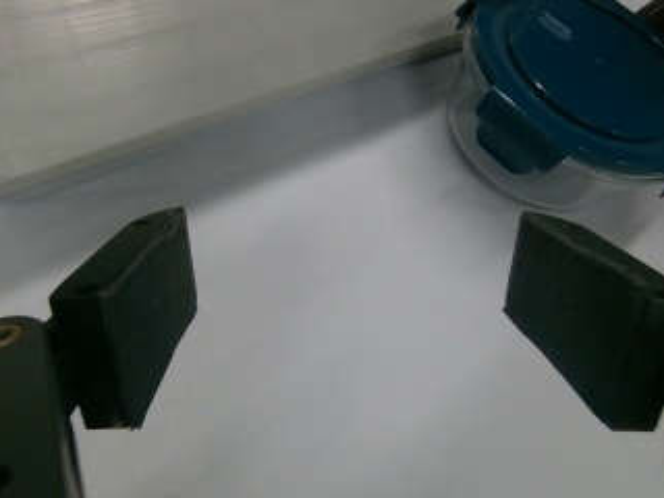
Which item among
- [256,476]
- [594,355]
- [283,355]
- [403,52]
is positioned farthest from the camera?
[403,52]

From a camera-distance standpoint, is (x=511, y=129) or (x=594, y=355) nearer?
(x=594, y=355)

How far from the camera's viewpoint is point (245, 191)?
0.238 meters

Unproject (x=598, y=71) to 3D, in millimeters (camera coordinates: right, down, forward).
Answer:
(145, -97, 247)

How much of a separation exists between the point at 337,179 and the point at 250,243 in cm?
6.6

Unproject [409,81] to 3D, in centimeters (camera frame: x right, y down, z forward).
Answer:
(5.4, -11.6, 31.3)

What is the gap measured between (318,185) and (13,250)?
0.150 m

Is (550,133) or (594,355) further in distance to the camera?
(550,133)

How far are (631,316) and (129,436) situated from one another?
171 mm

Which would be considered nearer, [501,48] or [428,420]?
[428,420]

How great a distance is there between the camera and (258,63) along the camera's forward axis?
265 mm

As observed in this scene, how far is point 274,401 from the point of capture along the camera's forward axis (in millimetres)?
191

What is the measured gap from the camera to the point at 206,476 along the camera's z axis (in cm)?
17.1

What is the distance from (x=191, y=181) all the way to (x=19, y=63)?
4.17 inches

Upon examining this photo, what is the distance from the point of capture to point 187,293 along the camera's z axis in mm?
100

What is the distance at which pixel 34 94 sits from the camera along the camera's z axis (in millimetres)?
217

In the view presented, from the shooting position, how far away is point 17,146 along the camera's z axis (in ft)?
0.665

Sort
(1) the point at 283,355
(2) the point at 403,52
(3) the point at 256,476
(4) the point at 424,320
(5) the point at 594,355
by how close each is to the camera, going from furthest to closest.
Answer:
(2) the point at 403,52, (4) the point at 424,320, (1) the point at 283,355, (3) the point at 256,476, (5) the point at 594,355

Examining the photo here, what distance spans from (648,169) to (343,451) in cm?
19.7

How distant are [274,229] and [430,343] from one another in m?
0.097

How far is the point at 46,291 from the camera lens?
0.188 meters

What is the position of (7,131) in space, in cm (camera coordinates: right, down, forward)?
(-15.3, -5.5, 20.5)

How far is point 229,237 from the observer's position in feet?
0.730
